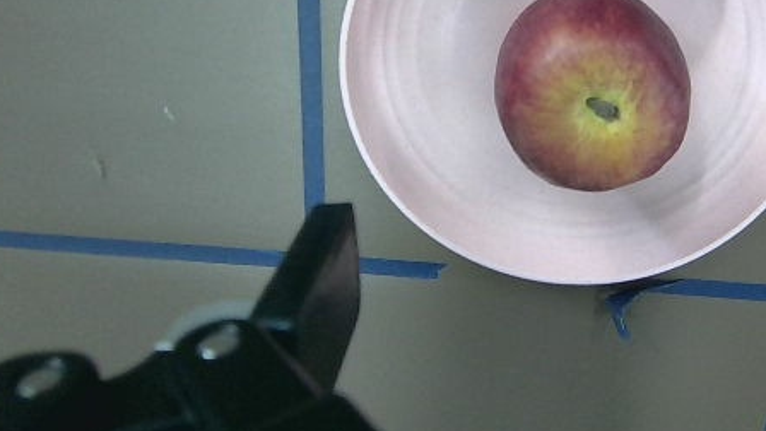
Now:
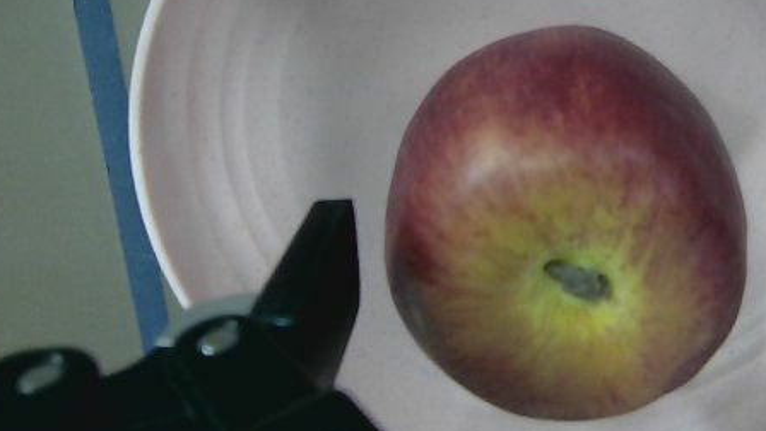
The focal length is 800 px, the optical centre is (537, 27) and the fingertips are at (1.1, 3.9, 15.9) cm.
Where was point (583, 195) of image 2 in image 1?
[609, 62]
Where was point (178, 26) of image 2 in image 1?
out of view
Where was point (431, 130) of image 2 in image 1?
[527, 31]
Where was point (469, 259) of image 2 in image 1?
[550, 92]
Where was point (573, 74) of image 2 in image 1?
[605, 5]
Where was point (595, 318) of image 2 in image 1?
[610, 128]
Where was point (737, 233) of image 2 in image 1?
[686, 88]
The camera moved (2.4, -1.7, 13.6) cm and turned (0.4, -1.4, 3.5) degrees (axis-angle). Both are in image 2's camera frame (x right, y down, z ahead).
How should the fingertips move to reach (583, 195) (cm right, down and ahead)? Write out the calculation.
In image 1: (609, 62)
Lens distortion: small
Corrected for the turn = (609, 62) rotated by (-0.4, 1.4, -3.5) degrees = (631, 63)
Shift in y = 63 − 195 = -132 px
Pixels from centre = 63 − 27 = 36 px
Depth = (focal length × move down − pixels from centre × move ahead) ÷ shift = (800 × (-1.7) − 36 × 13.6) ÷ (-132) = (-1360 − 489.6) ÷ (-132) = -1849.6 ÷ (-132) = 14.0 cm
Right of the camera = (x − centre x) × depth ÷ focal length = (583 − 537) × 14.0 ÷ 800 = 0.8 cm
Down from the camera = (y − centre y) × depth ÷ focal length = (195 − 27) × 14.0 ÷ 800 = 2.9 cm
Offset = (right, down, depth) − fingertips = (0.8, 2.9, 14.0) − (1.1, 3.9, 15.9) = (-0.3, -1.0, -1.9) cm
Between the fingers? maybe
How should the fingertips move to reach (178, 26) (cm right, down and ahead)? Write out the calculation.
In image 1: out of view, so can't triangulate
Depth ≈ 18.1 cm
Right of the camera = (x − centre x) × depth ÷ focal length = (178 − 537) × 18.1 ÷ 800 = -8.1 cm
Down from the camera = (y − centre y) × depth ÷ focal length = (26 − 27) × 18.1 ÷ 800 = 0.0 cm
Offset = (right, down, depth) − fingertips = (-8.1, 0.0, 18.1) − (1.1, 3.9, 15.9) = (-9.2, -3.9, 2.2) cm
Between the fingers? no
